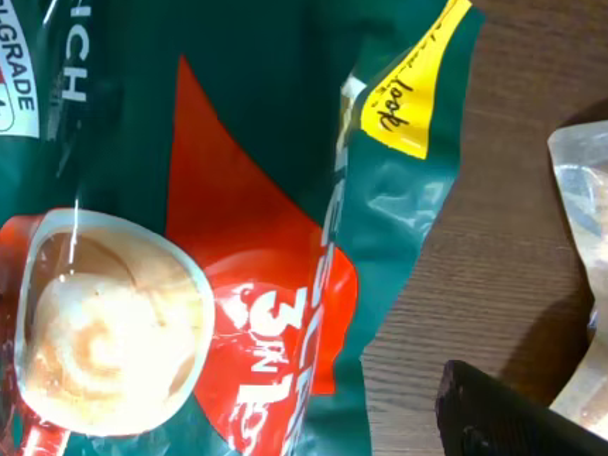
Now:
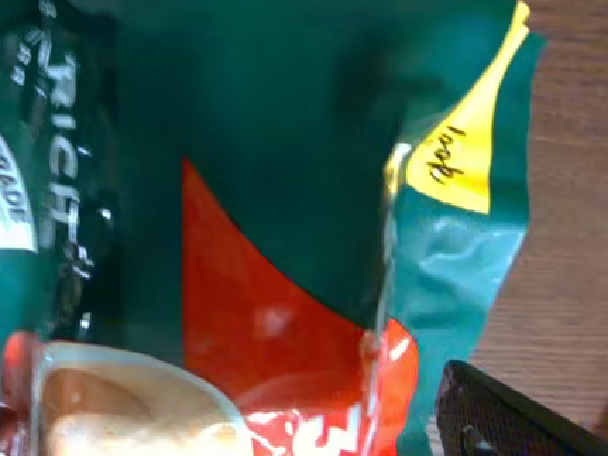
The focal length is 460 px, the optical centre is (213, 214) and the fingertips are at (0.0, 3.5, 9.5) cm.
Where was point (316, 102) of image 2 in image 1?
[289, 24]
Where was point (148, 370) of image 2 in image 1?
[135, 236]
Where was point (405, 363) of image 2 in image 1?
[347, 291]
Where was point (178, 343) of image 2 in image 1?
[162, 220]
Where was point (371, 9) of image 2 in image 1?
out of view
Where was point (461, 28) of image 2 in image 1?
out of view
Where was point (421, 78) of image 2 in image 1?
[375, 17]
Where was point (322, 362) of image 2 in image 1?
[279, 244]
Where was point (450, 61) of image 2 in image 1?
[401, 9]
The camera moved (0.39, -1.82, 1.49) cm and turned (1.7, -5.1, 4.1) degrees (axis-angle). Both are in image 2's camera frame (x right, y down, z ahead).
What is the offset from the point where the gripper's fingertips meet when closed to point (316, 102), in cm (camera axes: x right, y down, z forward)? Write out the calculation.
Match in image 1: (289, 24)
Lens distortion: small
With the camera's turn undone = (289, 24) rotated by (-1.7, 5.1, -4.1) degrees = (317, 30)
Shift in y = 30 - 102 = -72 px
Pixels from centre = 30 - 214 = -184 px
Depth = (focal length × move down - pixels from centre × move ahead) / shift = (460 × (-1.82) - (-184) × 1.49) / (-72) = (-837.2 - (-274.16)) / (-72) = -563.04 / (-72) = 7.8 cm
Right of the camera = (x - centre x) × depth / focal length = (316 - 213) × 7.8 / 460 = 1.7 cm
Down from the camera = (y - centre y) × depth / focal length = (102 - 214) × 7.8 / 460 = -1.9 cm
Offset = (right, down, depth) - fingertips = (1.7, -1.9, 7.8) - (0.0, 3.5, 9.5) = (1.7, -5.4, -1.7) cm
Between the fingers? no
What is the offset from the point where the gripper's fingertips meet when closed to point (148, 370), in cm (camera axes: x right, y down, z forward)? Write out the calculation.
Match in image 1: (135, 236)
Lens distortion: small
With the camera's turn undone = (135, 236) rotated by (-1.7, 5.1, -4.1) degrees = (179, 253)
Shift in y = 253 - 370 = -117 px
Pixels from centre = 253 - 214 = 39 px
Depth = (focal length × move down - pixels from centre × move ahead) / shift = (460 × (-1.82) - 39 × 1.49) / (-117) = (-837.2 - 58.11) / (-117) = -895.31 / (-117) = 7.7 cm
Right of the camera = (x - centre x) × depth / focal length = (148 - 213) × 7.7 / 460 = -1.1 cm
Down from the camera = (y - centre y) × depth / focal length = (370 - 214) × 7.7 / 460 = 2.6 cm
Offset = (right, down, depth) - fingertips = (-1.1, 2.6, 7.7) - (0.0, 3.5, 9.5) = (-1.1, -0.9, -1.8) cm
Between the fingers? maybe
